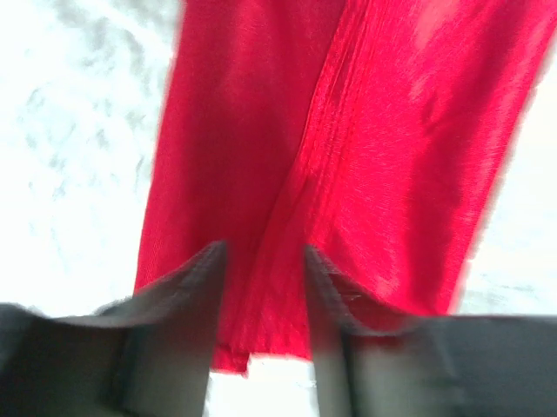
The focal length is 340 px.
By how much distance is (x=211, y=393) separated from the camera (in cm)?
18.2

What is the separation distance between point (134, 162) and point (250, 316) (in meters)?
0.09

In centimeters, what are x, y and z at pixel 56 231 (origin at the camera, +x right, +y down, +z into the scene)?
(-10.3, 1.0, 15.8)

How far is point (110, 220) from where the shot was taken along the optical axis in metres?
0.16

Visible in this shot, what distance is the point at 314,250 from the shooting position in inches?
5.19

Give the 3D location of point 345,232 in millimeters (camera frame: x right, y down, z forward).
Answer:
(30, 10, 153)

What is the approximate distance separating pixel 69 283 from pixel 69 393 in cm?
14.0

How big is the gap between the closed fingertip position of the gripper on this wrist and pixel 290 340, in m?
0.05

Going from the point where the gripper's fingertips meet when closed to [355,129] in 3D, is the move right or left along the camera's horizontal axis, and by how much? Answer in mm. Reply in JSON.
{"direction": "right", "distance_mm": 39}

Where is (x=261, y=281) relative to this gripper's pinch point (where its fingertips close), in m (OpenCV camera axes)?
(-0.001, 0.015, 0.008)

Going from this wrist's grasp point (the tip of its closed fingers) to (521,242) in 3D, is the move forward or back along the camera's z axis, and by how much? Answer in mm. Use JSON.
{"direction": "forward", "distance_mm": 23}

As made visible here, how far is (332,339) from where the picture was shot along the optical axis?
0.07m

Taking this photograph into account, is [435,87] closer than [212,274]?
No

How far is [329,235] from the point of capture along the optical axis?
15.3 centimetres

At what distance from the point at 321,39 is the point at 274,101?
31mm

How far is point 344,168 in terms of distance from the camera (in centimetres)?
14.6

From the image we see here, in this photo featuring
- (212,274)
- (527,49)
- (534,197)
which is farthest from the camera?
(534,197)

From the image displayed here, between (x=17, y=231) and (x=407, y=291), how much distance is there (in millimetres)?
184

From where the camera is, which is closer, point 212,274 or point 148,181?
point 212,274

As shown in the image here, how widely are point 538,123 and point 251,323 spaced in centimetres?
16.5

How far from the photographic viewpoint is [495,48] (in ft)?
0.46

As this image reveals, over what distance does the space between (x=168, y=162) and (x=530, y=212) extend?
6.96 inches

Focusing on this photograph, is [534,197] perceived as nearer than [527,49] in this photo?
No

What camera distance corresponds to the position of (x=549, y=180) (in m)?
0.17

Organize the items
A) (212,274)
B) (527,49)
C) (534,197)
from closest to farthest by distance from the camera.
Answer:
(212,274) → (527,49) → (534,197)

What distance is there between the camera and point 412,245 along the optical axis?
0.15 metres

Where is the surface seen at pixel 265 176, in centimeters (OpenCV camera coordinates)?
(-0.5, -1.5, 14.8)
